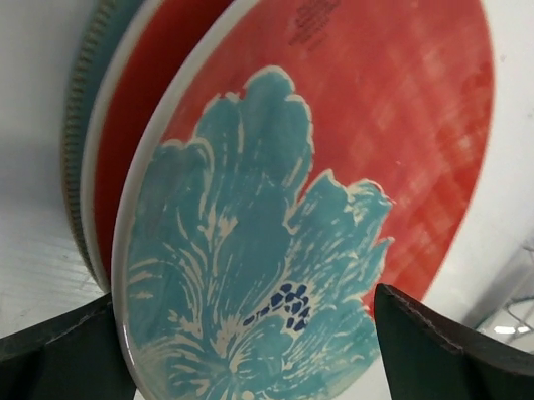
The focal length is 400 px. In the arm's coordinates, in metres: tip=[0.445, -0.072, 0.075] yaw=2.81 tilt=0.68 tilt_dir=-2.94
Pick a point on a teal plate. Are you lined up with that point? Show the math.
Teal plate: pixel (111, 17)
Going straight down, the gripper lands at: (249, 276)
Error right in the picture ≈ -0.024 m
Error up in the picture ≈ 0.088 m
Picture right, in the arm's axes = (cos(yaw), sin(yaw)) = (cos(2.81), sin(2.81)) = (-0.946, 0.326)
Picture up, in the arm's axes = (-sin(yaw), cos(yaw)) = (-0.326, -0.946)
Move = error right × picture right + error up × picture up = -0.024 × (-0.946, 0.326) + 0.088 × (-0.326, -0.946) = (-0.006, -0.091) m
New position = tip + move = (0.445, -0.072) + (-0.006, -0.091) = (0.439, -0.163) m
Length of the move = √((-0.006)² + (-0.091)²) = 0.091 m
Lined up (within 0.02 m)? 0.091 ≥ 0.02, so no
